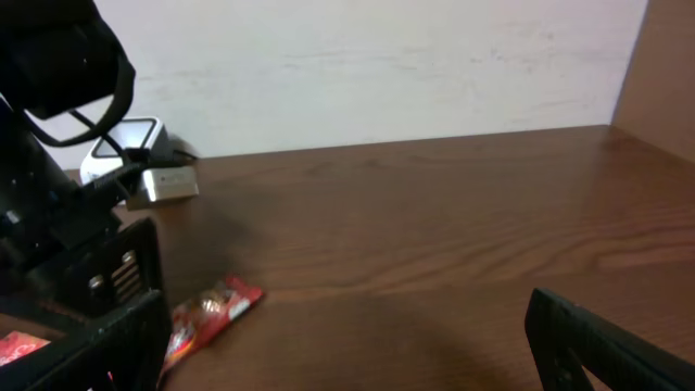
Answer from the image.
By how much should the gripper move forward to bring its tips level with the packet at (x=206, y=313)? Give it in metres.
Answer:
0.149 m.
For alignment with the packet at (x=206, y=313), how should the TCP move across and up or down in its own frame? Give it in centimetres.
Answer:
Left: 11.4 cm, then down: 13.7 cm.
